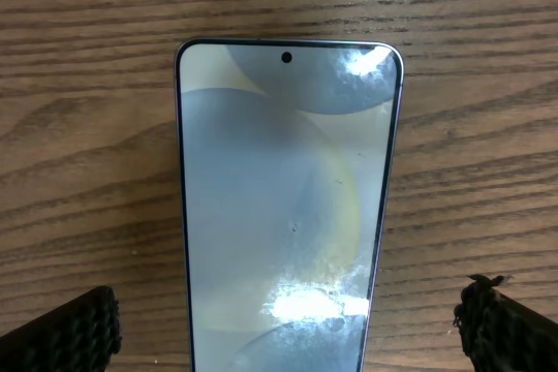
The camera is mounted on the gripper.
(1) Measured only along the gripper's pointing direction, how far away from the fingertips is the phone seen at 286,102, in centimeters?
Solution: 4.4 centimeters.
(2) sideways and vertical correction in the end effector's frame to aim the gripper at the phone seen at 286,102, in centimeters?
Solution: Right by 0.3 centimeters, up by 4.8 centimeters.
